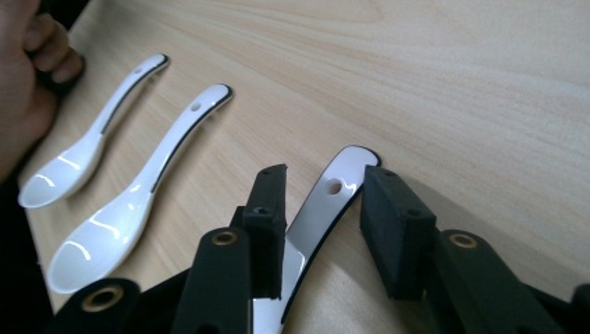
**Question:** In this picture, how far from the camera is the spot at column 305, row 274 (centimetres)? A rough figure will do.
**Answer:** 11 centimetres or so.

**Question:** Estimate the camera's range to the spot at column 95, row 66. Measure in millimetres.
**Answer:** The spot at column 95, row 66 sits about 270 millimetres away.

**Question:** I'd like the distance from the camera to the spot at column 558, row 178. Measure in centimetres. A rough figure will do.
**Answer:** Maybe 9 centimetres.

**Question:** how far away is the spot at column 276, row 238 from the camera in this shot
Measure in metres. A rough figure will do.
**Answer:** Estimated at 0.07 metres.

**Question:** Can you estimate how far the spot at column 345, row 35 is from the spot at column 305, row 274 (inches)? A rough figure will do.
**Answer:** approx 4 inches

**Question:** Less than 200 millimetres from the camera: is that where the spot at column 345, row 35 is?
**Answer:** Yes

